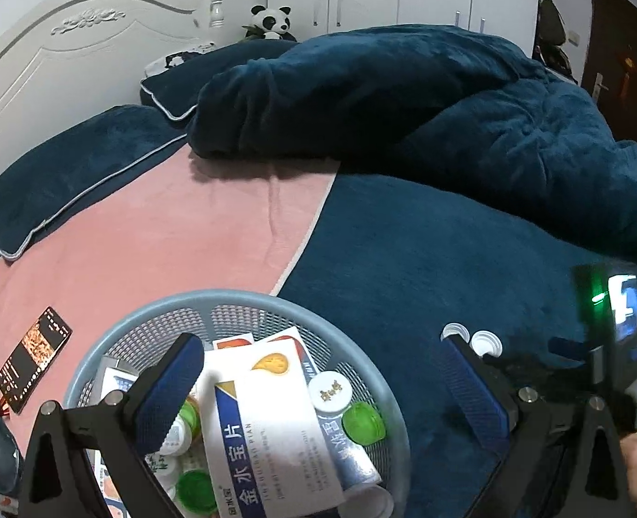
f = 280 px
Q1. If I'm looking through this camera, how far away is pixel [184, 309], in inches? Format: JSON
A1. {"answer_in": 8.8}

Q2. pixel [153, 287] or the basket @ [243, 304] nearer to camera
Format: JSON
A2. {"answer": "basket @ [243, 304]"}

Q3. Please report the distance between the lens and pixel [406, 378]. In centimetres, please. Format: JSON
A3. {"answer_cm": 25.3}

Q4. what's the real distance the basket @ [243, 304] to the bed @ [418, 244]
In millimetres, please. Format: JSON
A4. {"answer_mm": 285}

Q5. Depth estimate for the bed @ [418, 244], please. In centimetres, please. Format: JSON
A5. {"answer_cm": 40.9}

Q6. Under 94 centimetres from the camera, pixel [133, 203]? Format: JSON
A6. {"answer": true}

